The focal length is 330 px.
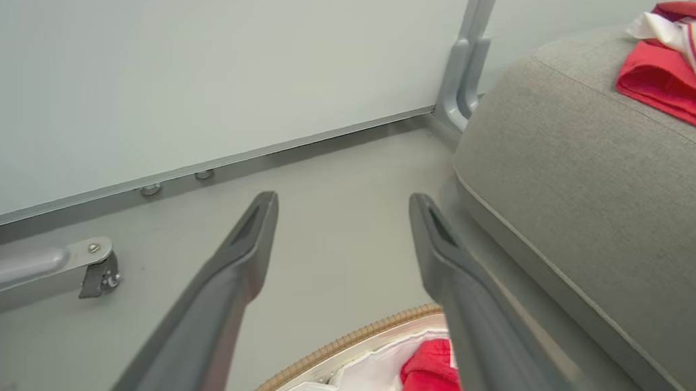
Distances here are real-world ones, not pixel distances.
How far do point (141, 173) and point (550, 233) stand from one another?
62.2cm

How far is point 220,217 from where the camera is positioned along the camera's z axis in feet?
1.944

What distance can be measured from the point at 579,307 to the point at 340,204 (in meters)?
0.398

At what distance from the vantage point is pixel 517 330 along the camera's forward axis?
64mm

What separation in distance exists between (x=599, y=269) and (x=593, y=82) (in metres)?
0.218

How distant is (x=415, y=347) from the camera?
37.6 centimetres

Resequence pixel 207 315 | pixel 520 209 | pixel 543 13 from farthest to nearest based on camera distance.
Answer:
pixel 543 13 > pixel 520 209 > pixel 207 315

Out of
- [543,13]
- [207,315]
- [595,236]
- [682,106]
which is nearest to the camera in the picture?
[207,315]

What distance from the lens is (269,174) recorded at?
2.229 ft

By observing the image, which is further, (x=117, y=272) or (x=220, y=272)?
(x=117, y=272)

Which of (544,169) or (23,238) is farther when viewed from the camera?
(23,238)

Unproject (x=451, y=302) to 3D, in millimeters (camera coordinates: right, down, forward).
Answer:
(24, 25, 77)

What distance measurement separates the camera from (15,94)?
367 millimetres

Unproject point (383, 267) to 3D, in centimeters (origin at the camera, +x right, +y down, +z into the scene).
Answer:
(5.9, 12.0, 55.2)

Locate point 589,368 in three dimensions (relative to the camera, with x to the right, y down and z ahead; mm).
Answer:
(343, 247, 469)

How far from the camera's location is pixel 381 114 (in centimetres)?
71.0

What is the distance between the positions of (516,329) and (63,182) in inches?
24.52

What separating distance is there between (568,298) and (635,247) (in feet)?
0.442

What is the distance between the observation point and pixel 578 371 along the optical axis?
18.31 inches

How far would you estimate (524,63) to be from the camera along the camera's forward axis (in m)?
0.437

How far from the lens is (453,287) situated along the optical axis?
0.077 metres

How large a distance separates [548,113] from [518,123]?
38 millimetres

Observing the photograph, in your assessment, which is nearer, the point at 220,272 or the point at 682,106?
the point at 220,272
